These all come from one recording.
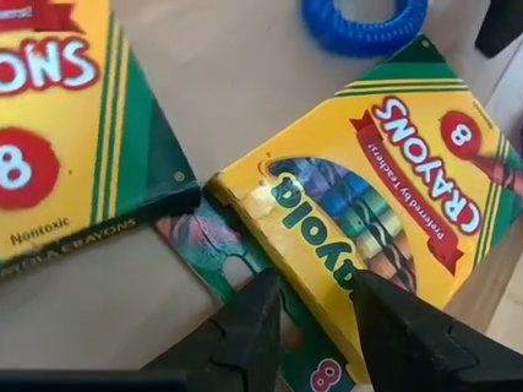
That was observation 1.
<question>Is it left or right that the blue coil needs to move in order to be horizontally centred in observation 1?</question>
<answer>Left.</answer>
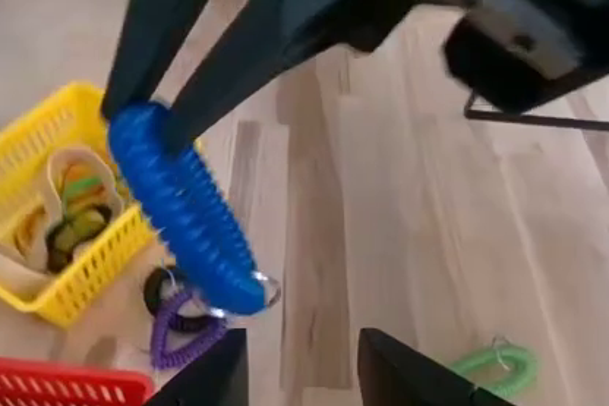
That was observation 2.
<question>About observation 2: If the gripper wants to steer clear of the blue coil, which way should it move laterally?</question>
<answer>Right.</answer>
